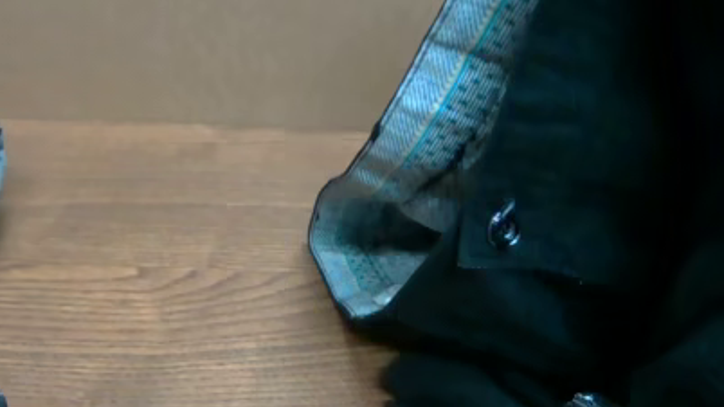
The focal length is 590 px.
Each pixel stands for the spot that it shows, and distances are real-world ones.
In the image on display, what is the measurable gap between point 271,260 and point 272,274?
1.7 cm

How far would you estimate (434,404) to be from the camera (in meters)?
0.30

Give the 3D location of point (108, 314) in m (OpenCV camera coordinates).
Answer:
(-0.156, 0.068, 0.344)

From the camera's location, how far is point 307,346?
13.53 inches

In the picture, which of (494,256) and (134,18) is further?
(134,18)

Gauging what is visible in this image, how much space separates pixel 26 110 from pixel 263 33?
264 millimetres

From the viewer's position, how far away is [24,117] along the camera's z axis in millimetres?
577

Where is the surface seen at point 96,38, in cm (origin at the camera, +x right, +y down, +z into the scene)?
(-26.2, -16.3, 54.9)

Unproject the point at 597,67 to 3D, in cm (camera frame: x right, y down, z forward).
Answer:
(8.0, -4.7, 21.4)

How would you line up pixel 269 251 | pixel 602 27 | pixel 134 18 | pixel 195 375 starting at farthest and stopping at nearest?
1. pixel 134 18
2. pixel 269 251
3. pixel 195 375
4. pixel 602 27

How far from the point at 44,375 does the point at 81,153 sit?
0.28 metres

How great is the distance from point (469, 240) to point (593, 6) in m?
0.09

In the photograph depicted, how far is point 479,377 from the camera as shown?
30.9cm

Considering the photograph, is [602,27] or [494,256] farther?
[494,256]

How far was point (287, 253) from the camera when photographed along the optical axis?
42.4 cm

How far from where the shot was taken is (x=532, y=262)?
23.8 centimetres

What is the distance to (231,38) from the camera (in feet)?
1.86

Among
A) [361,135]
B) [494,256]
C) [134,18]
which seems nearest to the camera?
[494,256]

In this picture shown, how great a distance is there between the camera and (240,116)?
0.61 m

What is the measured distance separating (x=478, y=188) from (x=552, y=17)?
0.207ft

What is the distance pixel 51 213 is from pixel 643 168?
40.2cm

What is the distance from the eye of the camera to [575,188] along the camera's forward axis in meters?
0.23
